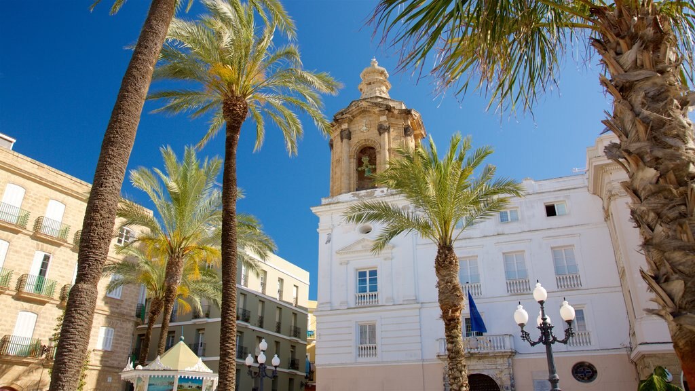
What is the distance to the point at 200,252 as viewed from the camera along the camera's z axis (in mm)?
23750

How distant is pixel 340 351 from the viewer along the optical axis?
2711cm

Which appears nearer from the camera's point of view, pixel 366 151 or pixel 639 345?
pixel 639 345

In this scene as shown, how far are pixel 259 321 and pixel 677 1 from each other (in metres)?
36.1

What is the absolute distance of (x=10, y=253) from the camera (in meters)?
26.5

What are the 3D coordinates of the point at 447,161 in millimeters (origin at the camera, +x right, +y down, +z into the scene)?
(3376, -1156, 18219)

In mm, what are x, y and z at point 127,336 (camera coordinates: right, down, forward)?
(-12952, 8282, 31766)

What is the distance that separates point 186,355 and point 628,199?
1739 centimetres

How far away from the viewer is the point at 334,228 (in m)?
30.4

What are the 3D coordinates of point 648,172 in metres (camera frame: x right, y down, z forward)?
(2.65, -0.20, 4.75)

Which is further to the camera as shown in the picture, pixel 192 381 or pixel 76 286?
pixel 192 381

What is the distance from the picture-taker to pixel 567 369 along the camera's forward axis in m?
23.2

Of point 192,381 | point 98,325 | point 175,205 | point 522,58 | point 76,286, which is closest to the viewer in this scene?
point 522,58

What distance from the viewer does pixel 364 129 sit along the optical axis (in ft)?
114

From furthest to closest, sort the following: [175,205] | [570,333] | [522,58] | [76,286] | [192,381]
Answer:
[175,205]
[192,381]
[570,333]
[76,286]
[522,58]

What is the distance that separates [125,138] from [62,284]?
22.9 m

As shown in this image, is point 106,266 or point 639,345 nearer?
point 639,345

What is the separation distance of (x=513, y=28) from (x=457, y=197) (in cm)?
1201

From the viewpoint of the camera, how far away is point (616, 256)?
2412cm

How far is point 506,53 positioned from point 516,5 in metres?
0.70

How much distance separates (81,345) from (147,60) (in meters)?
5.27

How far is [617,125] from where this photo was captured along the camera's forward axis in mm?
5324

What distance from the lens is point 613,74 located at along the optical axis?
18.1 ft
